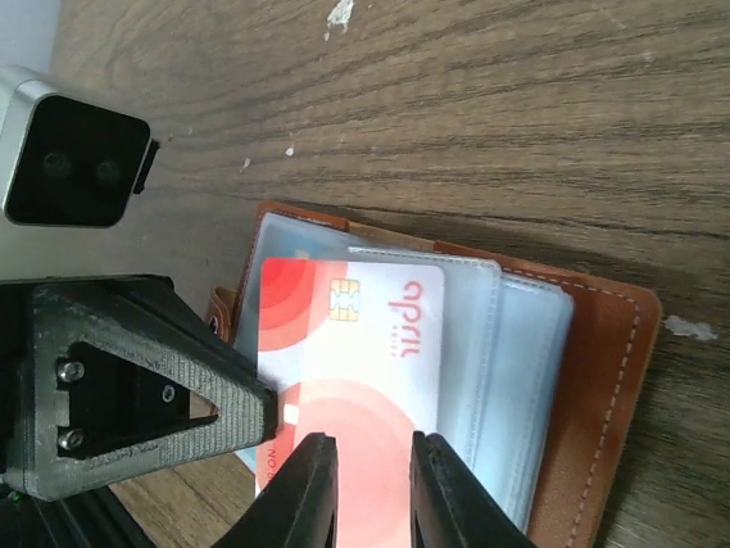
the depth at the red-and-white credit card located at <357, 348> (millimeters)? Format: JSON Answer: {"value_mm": 132}
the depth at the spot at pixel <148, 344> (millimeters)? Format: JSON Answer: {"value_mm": 144}
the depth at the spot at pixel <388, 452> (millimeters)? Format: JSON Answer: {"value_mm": 128}
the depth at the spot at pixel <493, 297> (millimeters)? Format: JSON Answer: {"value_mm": 117}
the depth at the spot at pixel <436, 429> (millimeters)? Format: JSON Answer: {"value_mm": 123}
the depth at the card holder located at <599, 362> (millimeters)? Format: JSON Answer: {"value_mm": 109}
